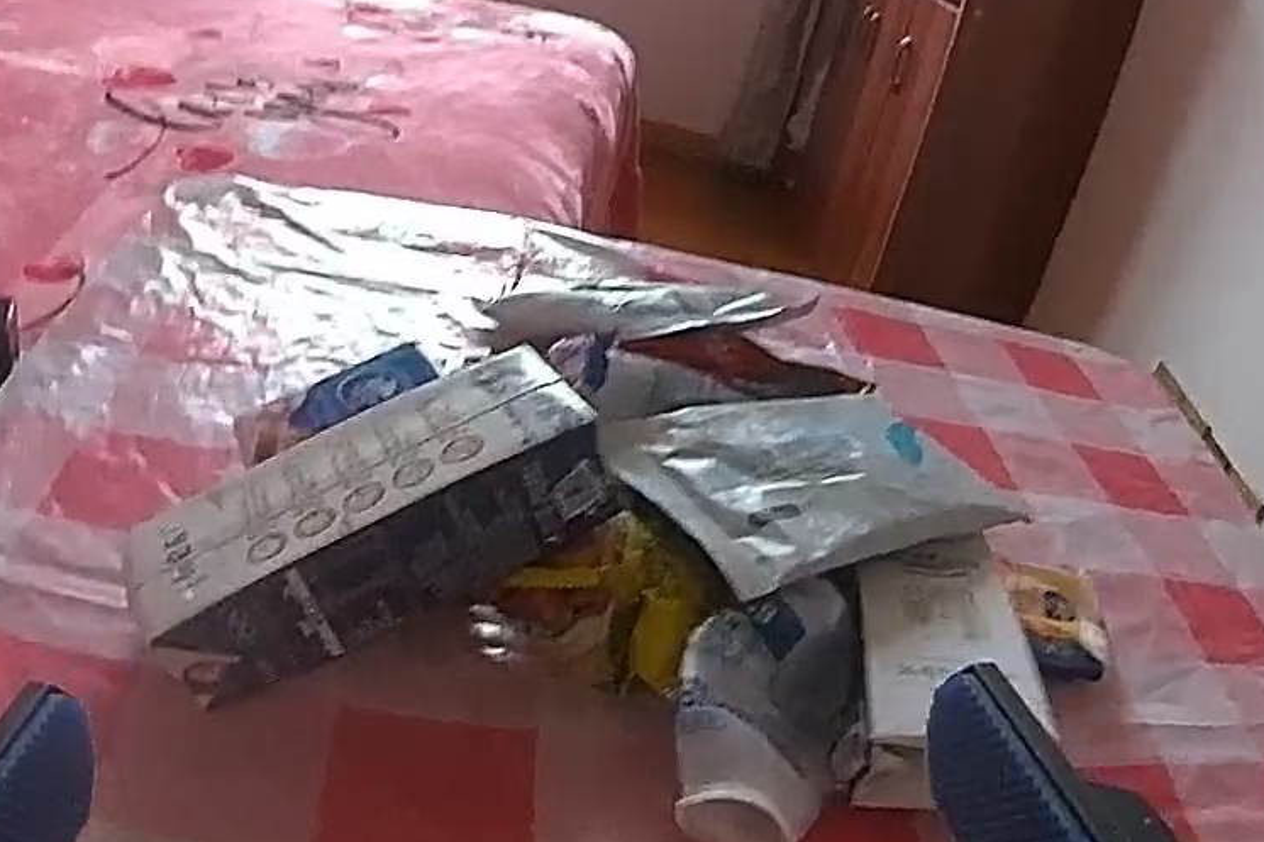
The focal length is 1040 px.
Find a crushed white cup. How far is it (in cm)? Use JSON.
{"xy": [739, 744], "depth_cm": 25.2}
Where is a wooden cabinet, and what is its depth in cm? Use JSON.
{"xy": [992, 70], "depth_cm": 150.6}
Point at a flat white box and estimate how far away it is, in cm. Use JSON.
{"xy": [941, 625], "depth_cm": 29.0}
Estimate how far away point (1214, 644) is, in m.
0.360
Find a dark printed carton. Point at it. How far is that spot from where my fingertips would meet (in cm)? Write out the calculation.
Where the fingertips would meet: at (506, 668), depth ≈ 13.1 cm
Dark printed carton: at (371, 534), depth ≈ 25.9 cm
Forward = object depth - fingertip depth = 25.9 - 13.1 = 12.8 cm
Right of the fingertips ≈ -3.4 cm
Down from the fingertips ≈ 0.0 cm
Distance = √(forward² + right² + down²) = √(12.8² + (-3.4)² + 0.0²) = 13.2 cm
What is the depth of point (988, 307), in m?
1.705
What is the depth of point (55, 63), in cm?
102.6
